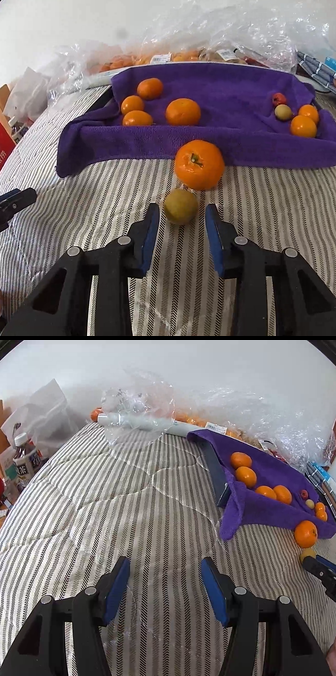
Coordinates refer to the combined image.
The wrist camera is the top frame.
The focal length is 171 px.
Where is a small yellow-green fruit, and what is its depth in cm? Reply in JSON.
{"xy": [180, 205], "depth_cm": 12.1}
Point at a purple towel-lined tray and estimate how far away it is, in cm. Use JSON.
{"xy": [234, 145], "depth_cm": 14.7}
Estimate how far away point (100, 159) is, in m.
0.18
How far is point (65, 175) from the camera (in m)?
0.17
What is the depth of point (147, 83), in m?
0.24
